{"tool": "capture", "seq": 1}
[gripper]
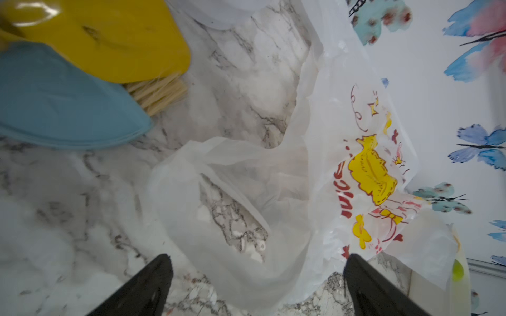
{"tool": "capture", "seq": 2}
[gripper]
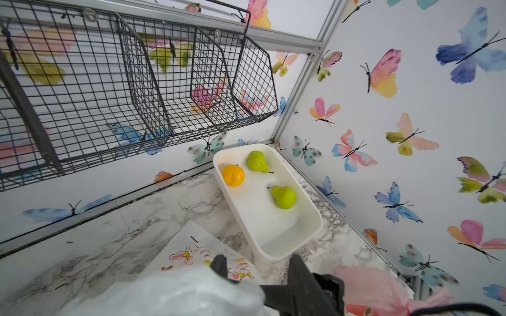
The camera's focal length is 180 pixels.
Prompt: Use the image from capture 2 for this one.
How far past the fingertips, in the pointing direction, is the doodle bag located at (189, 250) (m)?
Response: 0.23

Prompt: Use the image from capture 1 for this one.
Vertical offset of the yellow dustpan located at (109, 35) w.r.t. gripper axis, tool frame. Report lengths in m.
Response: 0.10 up

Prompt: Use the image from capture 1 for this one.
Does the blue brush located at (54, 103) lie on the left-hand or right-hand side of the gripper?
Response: left

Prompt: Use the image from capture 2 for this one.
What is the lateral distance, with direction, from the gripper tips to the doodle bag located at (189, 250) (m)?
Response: 0.16 left

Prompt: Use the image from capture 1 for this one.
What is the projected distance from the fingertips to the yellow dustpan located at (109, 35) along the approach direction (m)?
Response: 0.07

